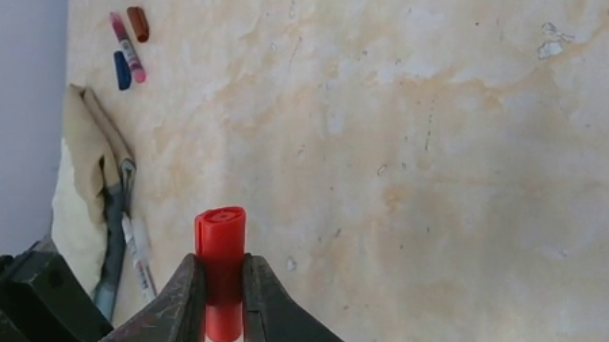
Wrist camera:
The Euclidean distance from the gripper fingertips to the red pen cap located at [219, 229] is 2.0 cm.
